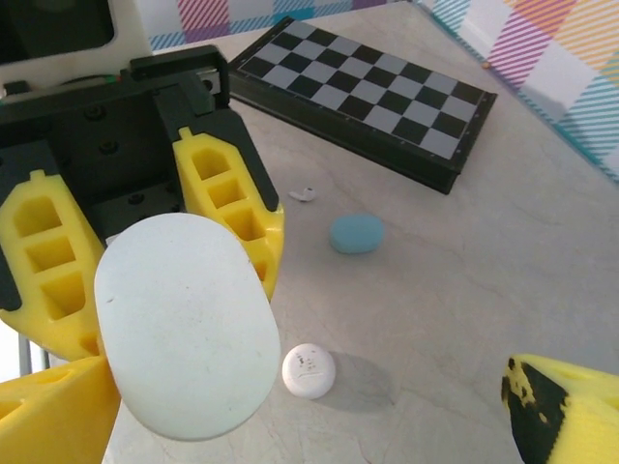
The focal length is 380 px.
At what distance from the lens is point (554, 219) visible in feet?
1.566

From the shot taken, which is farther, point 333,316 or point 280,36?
point 280,36

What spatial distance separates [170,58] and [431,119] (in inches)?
17.19

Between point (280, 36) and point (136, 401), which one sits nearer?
point (136, 401)

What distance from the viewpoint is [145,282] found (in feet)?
0.304

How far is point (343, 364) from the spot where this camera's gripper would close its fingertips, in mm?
293

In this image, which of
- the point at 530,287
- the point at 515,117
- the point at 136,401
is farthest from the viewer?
the point at 515,117

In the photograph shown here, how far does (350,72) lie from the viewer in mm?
549

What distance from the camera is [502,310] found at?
408mm

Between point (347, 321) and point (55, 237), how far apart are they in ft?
1.058

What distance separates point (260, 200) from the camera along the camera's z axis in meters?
0.124

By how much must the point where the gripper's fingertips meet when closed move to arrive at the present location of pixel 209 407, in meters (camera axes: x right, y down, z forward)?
(-0.023, 0.004, -0.008)

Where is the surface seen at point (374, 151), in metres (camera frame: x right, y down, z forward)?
(0.092, -0.108, 0.502)

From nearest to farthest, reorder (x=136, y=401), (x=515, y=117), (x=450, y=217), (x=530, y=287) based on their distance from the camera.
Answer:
(x=136, y=401) → (x=530, y=287) → (x=450, y=217) → (x=515, y=117)

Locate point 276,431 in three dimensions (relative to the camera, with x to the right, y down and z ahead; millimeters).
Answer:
(-25, 176, 334)

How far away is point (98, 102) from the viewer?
0.121 m

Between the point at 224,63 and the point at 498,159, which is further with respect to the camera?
the point at 498,159

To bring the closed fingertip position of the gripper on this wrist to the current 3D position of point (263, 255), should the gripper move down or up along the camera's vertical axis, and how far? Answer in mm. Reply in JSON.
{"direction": "up", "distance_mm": 28}

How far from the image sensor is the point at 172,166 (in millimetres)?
146

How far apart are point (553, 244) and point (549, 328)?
11.3 centimetres

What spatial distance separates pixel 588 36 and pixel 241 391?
665 millimetres

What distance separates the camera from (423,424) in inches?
13.52

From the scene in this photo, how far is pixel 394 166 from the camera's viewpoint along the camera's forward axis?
502 millimetres

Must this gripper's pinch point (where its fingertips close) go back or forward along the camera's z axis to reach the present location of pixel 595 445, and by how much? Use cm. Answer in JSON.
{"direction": "back", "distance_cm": 2.8}

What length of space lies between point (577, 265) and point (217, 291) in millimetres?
489

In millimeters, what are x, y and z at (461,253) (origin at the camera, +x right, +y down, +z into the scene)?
(183, 24, 443)

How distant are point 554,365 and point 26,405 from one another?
0.345 feet
